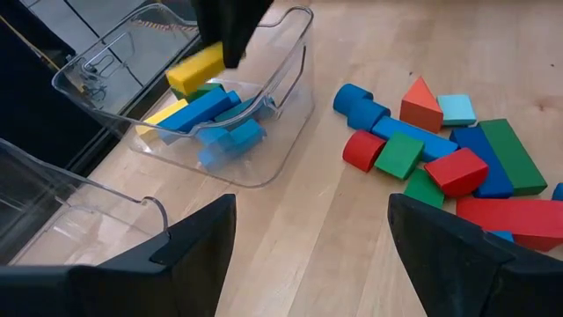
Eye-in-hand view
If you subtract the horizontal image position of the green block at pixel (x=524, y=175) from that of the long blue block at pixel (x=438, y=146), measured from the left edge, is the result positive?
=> no
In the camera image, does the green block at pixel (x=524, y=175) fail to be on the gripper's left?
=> yes
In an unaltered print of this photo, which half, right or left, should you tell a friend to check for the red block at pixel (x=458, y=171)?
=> right
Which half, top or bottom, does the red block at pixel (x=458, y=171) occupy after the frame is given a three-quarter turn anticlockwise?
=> bottom
